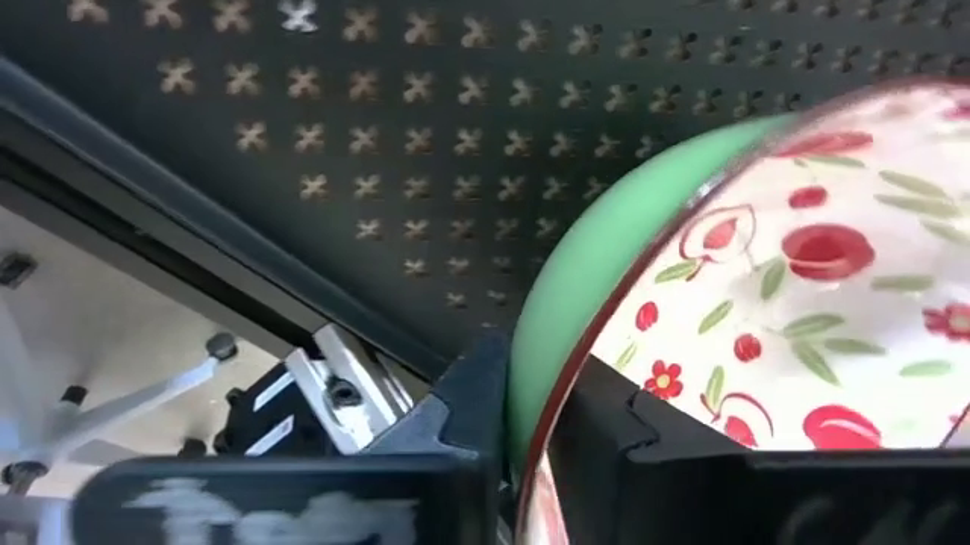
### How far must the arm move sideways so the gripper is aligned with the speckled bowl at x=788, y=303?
6.9 cm right

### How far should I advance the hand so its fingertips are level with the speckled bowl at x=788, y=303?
2.0 cm

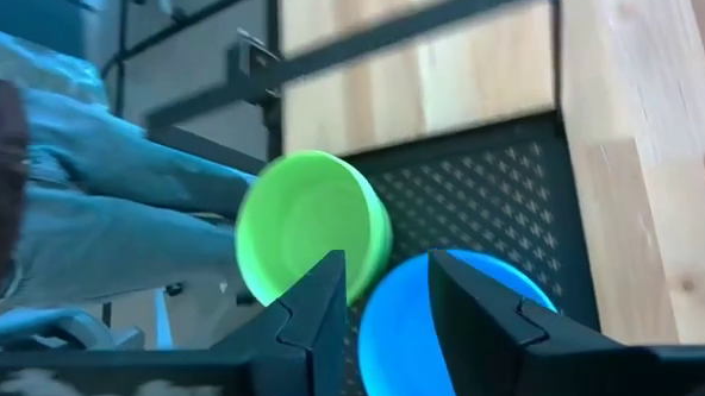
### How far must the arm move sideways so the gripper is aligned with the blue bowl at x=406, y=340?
2.2 cm right

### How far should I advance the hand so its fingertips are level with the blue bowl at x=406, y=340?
12.1 cm

